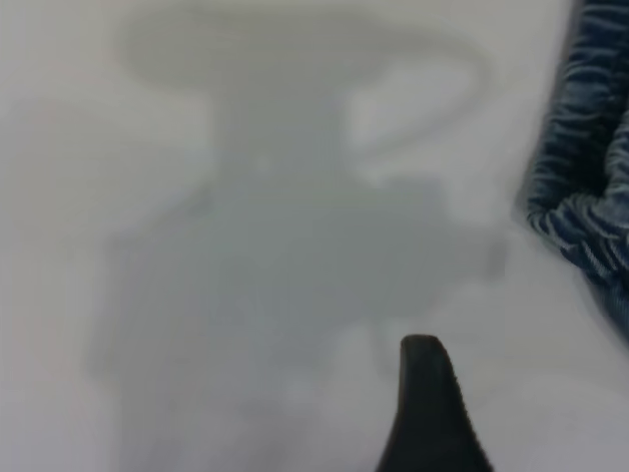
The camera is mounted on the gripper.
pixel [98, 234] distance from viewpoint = 0.235 meters
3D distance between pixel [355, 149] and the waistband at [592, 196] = 0.091 meters
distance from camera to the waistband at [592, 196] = 0.232 meters
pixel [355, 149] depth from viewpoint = 0.240 meters
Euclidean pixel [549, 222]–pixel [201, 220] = 0.135 meters
